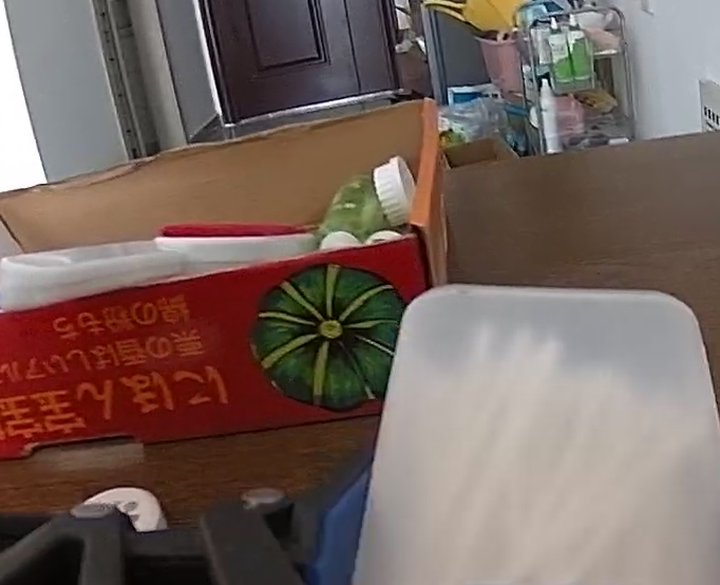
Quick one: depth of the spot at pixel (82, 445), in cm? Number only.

33

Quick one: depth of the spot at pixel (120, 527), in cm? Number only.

9

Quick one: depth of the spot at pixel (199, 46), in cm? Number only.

456

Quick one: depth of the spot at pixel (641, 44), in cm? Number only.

174

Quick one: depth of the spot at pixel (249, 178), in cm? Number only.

50

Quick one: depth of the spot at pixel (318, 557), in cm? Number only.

10

